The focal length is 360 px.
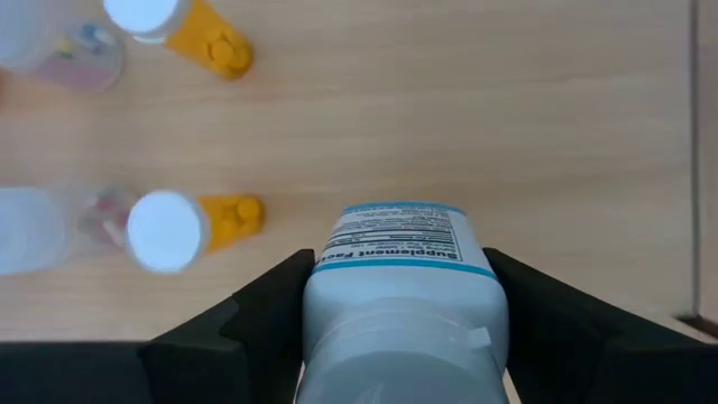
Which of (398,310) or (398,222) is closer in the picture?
(398,310)

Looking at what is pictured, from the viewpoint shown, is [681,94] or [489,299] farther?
[681,94]

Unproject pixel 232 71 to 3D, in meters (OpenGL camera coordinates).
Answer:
(-0.059, 0.061, -0.165)

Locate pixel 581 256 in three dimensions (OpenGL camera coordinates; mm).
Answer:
(98, -23, -160)

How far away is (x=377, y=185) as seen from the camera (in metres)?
0.17

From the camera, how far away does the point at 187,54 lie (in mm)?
139

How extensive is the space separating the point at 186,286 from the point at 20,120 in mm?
123

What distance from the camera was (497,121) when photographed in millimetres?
161

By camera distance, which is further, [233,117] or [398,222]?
[233,117]

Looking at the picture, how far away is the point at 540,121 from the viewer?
0.522 ft

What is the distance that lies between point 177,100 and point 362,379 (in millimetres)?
167

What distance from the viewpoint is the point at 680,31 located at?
0.15 meters

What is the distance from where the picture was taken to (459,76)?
162 millimetres

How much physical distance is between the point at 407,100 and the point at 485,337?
0.12 m

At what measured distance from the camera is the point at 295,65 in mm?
170

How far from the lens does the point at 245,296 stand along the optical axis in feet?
0.24

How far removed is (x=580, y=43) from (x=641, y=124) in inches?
1.71
